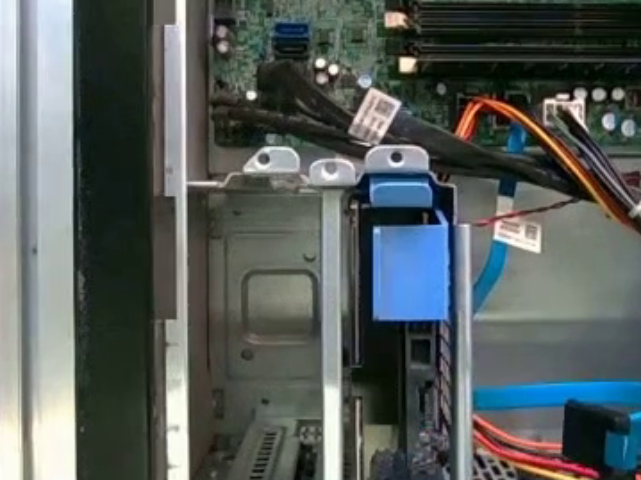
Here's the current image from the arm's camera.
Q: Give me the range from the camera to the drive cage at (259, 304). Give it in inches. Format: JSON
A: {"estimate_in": 13.8}
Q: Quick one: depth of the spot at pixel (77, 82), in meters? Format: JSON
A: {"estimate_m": 0.177}
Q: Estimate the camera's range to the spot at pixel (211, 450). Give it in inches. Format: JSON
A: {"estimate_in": 13.4}
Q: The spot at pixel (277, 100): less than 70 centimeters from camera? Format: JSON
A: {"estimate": true}
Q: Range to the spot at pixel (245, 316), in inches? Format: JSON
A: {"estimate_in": 13.8}
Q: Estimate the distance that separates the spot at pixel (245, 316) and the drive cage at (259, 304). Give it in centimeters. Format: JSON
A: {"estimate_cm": 0.9}
